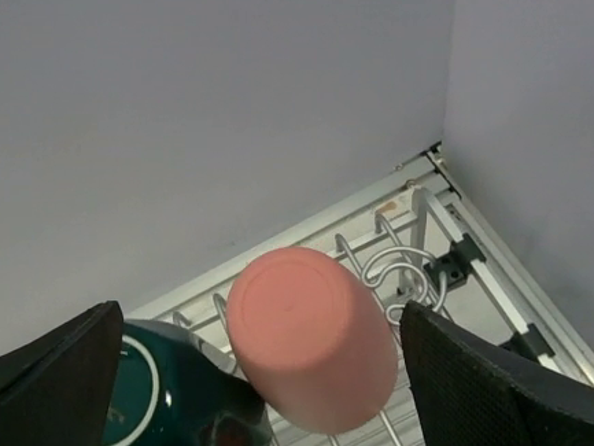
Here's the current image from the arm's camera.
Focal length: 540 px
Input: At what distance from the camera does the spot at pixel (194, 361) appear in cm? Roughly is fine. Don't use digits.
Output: Twenty-two centimetres.
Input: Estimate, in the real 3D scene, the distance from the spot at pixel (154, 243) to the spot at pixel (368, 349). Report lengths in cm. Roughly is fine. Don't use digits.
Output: Thirty-seven centimetres.
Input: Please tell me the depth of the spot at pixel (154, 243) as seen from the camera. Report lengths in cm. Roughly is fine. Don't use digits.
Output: Fifty-five centimetres.
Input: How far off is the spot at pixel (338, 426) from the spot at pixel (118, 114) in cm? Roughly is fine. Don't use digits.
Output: Twenty-eight centimetres.
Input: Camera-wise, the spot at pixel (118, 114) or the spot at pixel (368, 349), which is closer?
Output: The spot at pixel (368, 349).
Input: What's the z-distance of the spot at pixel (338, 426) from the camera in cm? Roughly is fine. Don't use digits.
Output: Twenty-five centimetres.
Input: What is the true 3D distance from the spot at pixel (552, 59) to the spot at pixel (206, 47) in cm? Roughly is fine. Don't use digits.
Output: Twenty-five centimetres.
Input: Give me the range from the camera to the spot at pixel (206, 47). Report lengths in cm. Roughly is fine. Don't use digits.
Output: Thirty-nine centimetres.
